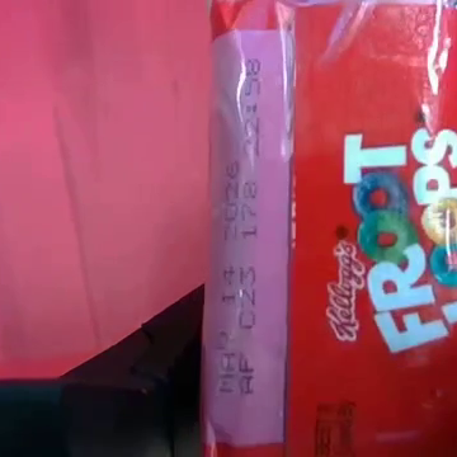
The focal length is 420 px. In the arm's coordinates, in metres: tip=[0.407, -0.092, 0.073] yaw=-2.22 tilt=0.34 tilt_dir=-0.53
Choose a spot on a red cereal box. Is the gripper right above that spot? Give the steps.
Red cereal box: pixel (349, 354)
Where the gripper would land: (313, 296)
Gap right in the picture ≈ 0.002 m
Gap up in the picture ≈ 0.004 m
Picture right, in the arm's axes = (cos(yaw), sin(yaw)) = (cos(-2.22), sin(-2.22)) = (-0.605, -0.797)
Picture up, in the arm's axes = (-sin(yaw), cos(yaw)) = (0.797, -0.605)
Move = gap right × picture right + gap up × picture up = 0.002 × (-0.605, -0.797) + 0.004 × (0.797, -0.605) = (0.002, -0.004) m
New position = tip + move = (0.407, -0.092) + (0.002, -0.004) = (0.409, -0.096) m
Length of the move = √(0.002² + (-0.004)²) = 0.004 m
Lined up (within 0.02 m)? 0.004 < 0.02, so yes
